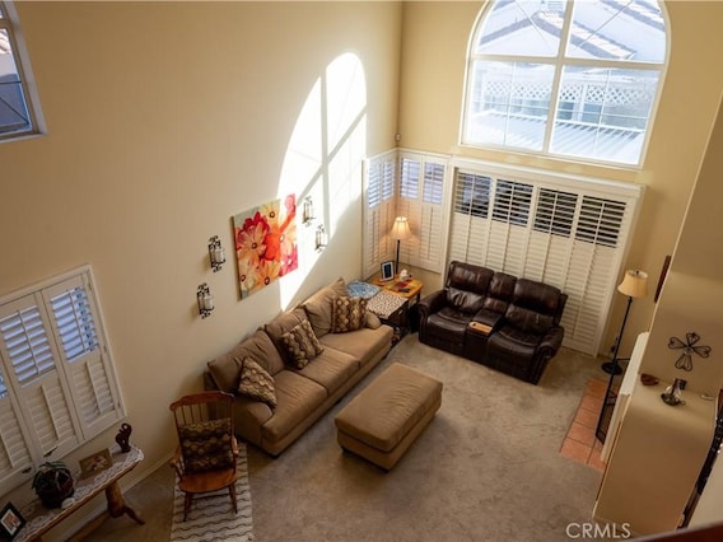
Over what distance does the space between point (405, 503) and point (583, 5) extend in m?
5.92

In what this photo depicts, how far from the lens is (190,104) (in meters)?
4.69

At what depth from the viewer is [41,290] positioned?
3904 millimetres

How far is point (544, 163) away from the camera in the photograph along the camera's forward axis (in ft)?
22.9

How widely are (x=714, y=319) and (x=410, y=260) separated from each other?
15.6ft

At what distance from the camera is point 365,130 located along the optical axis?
7.24 m

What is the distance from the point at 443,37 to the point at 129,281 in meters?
5.20

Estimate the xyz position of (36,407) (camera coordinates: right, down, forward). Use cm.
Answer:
(-256, 108, 410)

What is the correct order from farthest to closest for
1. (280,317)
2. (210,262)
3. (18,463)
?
(280,317) > (210,262) > (18,463)

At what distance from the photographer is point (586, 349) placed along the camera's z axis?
24.1 feet

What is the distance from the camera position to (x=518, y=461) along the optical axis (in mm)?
5575

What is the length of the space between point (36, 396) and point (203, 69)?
3083 millimetres

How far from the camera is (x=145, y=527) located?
474cm

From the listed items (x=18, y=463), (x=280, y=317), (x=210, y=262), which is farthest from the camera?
(x=280, y=317)

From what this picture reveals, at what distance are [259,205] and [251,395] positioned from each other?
203 cm

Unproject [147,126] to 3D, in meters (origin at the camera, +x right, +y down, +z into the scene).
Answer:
(-1.80, -1.21, 4.38)

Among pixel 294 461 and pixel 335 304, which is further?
pixel 335 304

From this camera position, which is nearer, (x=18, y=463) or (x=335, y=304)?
(x=18, y=463)

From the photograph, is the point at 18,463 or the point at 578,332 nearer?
the point at 18,463

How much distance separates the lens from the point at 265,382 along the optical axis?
221 inches

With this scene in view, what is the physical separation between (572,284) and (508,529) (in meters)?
3.58

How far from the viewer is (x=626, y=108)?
6310mm

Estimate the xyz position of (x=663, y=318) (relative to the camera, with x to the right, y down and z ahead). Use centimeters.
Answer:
(261, 41, 453)
